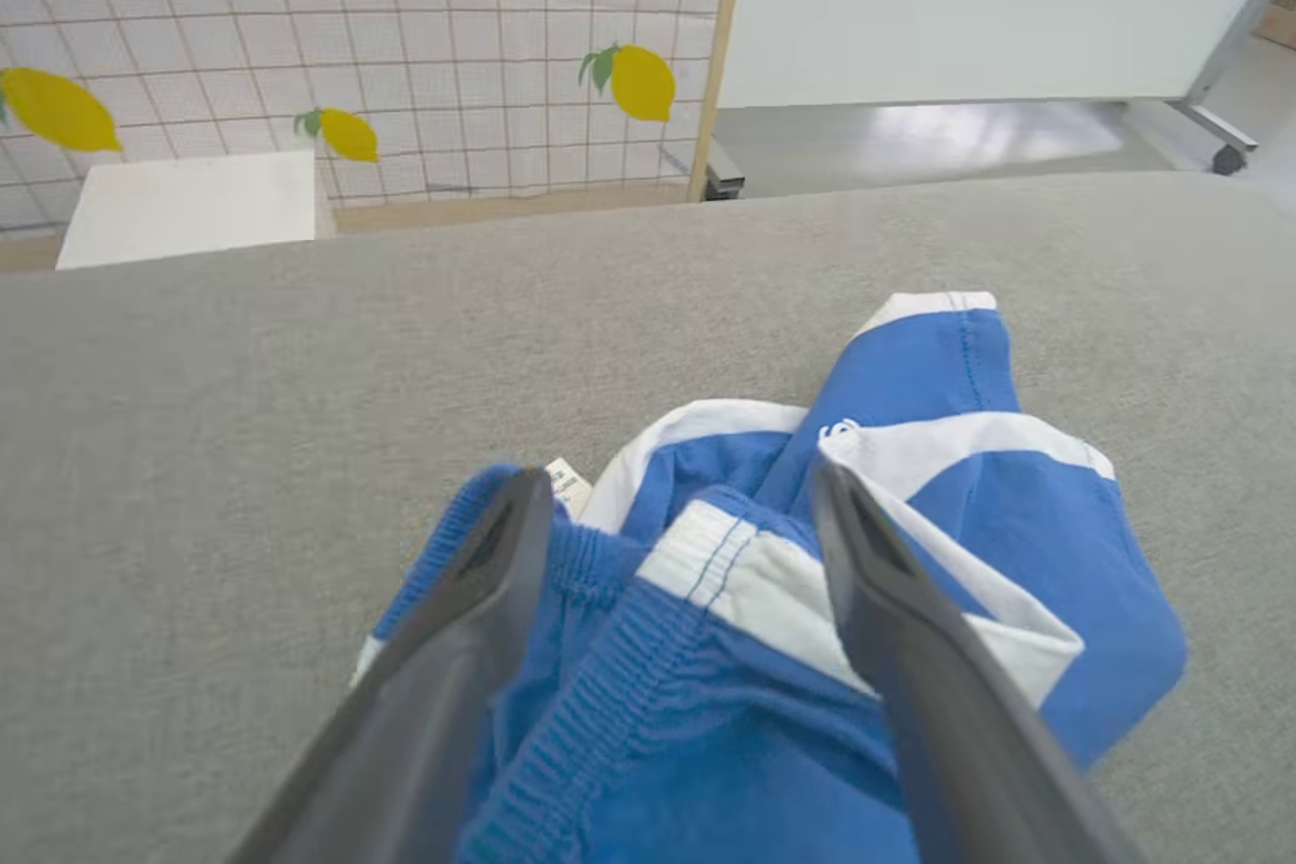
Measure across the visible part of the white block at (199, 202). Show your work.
Actual size ~ 23.1 cm
Endpoints: (73, 218), (320, 188)
Size in pixels = sqrt((320 - 73)**2 + (218 - 188)**2) = 249 px
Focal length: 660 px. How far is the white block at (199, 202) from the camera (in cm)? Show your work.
Depth = focal length * actual size / size in pixels = 660 * 23.1 / 249 = 61.2 cm
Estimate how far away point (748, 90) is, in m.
1.019
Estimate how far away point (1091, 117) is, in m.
1.333
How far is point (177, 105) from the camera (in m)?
0.637
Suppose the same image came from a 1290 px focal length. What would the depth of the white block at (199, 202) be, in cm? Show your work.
Depth = focal length * actual size / size in pixels = 1290 * 23.1 / 249 = 119.7 cm
